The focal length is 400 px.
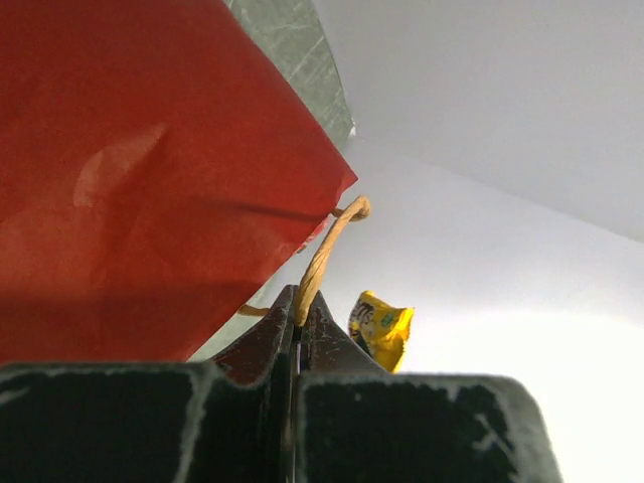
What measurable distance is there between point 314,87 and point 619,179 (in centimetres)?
57.5

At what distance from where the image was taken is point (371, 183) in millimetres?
1024

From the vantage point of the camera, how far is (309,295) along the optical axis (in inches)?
4.95

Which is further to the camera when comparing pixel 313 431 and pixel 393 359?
pixel 393 359

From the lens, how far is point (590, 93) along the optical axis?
21.50 inches

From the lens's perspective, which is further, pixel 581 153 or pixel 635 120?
pixel 581 153

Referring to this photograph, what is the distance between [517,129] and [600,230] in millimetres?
357

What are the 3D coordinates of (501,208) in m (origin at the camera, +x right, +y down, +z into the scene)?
(0.428, -0.084, 0.929)

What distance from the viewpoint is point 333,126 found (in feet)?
2.975

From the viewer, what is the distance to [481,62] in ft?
1.959

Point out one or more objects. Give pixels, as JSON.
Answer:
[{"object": "string handle", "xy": [327, 253]}]

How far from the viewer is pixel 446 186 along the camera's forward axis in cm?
97.4

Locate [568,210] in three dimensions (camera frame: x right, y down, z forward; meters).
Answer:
(0.554, -0.075, 0.874)

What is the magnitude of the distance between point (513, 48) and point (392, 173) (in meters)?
0.491

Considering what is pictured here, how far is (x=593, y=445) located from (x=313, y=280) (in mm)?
919

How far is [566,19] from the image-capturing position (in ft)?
1.517

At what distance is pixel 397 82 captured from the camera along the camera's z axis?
752mm

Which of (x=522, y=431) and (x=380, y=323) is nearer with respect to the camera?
(x=522, y=431)
